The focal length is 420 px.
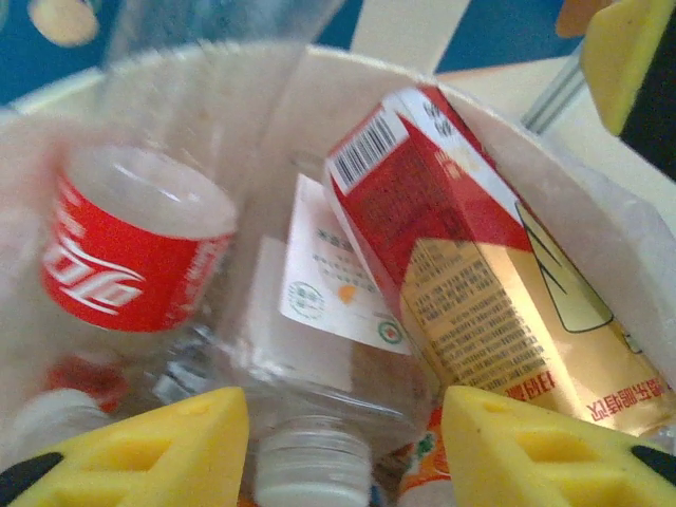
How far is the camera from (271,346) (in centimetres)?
14.9

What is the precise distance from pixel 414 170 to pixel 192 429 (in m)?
0.107

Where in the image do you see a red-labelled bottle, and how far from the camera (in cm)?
[128,265], 13.8 cm

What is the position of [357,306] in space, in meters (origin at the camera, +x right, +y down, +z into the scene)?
(0.007, 0.021, 0.163)

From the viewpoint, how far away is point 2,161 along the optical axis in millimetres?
125

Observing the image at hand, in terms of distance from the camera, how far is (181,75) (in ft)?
0.540

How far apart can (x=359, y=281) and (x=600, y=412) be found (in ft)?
0.298

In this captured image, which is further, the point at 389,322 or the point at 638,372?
the point at 389,322

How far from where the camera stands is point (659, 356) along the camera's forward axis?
0.155m

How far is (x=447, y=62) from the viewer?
47.3cm

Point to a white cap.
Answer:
(312, 481)

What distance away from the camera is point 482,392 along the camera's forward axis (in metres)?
0.086

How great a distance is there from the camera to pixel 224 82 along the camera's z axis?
18.0 cm

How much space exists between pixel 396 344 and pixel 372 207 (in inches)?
2.10

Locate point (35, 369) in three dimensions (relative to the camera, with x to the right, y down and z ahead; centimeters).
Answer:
(-12.1, 4.7, 16.4)

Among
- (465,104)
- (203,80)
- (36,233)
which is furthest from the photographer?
(465,104)

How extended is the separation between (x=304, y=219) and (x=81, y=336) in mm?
99

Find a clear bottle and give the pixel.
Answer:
(318, 360)

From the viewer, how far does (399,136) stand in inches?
5.86

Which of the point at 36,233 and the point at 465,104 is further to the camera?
the point at 465,104
